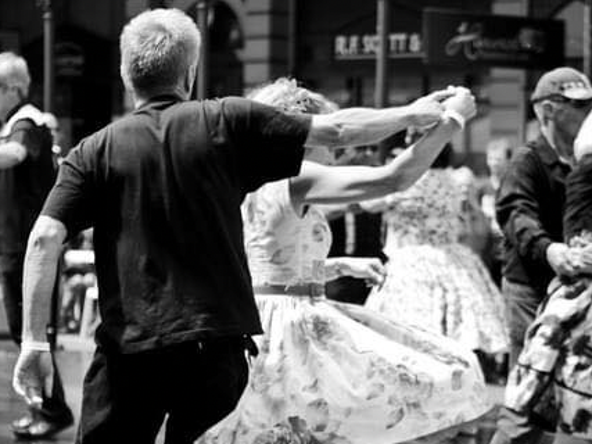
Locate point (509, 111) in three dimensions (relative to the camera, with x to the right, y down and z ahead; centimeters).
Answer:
(290, -150, 2300)

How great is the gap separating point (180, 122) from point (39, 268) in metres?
0.58

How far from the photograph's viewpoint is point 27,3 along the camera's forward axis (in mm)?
29152

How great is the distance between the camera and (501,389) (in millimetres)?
11860

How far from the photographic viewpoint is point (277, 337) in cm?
633

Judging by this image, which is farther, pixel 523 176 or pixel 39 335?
pixel 523 176

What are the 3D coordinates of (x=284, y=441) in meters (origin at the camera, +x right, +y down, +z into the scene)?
(-0.04, 0.81, 6.25)

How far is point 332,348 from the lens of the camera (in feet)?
20.9

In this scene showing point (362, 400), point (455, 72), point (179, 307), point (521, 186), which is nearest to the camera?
point (179, 307)

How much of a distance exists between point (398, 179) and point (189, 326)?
0.87 m

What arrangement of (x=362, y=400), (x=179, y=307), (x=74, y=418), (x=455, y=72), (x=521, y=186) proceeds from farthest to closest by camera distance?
(x=455, y=72) > (x=74, y=418) > (x=521, y=186) > (x=362, y=400) > (x=179, y=307)

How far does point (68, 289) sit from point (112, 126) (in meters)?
11.1

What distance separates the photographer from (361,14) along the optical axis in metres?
25.0

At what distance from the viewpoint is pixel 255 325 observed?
473 cm

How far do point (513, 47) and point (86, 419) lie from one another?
44.1 ft

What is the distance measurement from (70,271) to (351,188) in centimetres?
1079

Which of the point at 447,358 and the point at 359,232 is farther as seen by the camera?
the point at 359,232

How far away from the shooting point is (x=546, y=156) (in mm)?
7611

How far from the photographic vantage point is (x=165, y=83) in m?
4.76

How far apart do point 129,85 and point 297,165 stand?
55 cm

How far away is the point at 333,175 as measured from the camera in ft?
18.3

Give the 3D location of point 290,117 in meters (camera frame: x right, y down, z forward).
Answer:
(-0.01, -0.29, 4.64)

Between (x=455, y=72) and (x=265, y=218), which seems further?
(x=455, y=72)
